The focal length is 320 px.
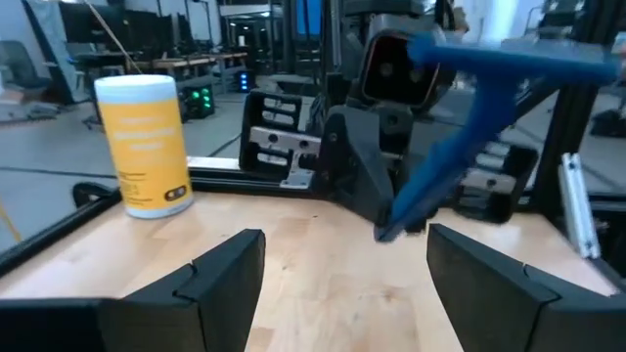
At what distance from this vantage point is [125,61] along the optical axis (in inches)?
154.26

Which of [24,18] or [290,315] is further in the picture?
[24,18]

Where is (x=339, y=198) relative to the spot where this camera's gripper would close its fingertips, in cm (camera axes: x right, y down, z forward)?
(0.4, -0.8, 7.1)

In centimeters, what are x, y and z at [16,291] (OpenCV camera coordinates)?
(-34.1, 12.8, 35.8)

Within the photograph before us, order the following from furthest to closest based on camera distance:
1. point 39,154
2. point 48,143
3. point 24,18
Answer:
point 24,18 → point 48,143 → point 39,154

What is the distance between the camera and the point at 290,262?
0.41 m

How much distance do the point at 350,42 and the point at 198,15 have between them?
5619mm

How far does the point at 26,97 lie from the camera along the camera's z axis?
4514 mm

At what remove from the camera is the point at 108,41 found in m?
3.79

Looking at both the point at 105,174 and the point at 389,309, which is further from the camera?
the point at 105,174

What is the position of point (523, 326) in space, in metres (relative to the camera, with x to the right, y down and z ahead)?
(0.042, 0.029, 0.063)

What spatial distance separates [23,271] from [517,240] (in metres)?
0.66

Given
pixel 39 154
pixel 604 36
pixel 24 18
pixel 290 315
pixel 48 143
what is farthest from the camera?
pixel 24 18

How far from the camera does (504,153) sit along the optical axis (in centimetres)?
20.3

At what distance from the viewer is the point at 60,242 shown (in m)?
0.45

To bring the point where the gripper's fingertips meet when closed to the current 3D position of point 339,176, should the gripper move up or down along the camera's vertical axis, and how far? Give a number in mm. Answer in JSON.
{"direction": "up", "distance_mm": 21}

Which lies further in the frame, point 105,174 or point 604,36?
point 105,174

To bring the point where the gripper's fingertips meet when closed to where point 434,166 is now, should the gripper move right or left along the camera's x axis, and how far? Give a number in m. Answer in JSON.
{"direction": "right", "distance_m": 0.027}

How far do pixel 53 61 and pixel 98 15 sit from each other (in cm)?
152.0

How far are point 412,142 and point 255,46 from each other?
18.799 feet

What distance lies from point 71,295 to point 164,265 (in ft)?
0.32

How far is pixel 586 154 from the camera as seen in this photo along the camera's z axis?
313.3 centimetres

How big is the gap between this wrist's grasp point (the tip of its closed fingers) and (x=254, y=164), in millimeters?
118

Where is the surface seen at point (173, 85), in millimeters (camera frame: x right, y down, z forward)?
(-216, -143, 480)

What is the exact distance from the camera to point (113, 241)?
0.45 meters

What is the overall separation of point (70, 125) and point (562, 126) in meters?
5.52

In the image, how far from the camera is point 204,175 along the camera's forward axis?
2.067 feet
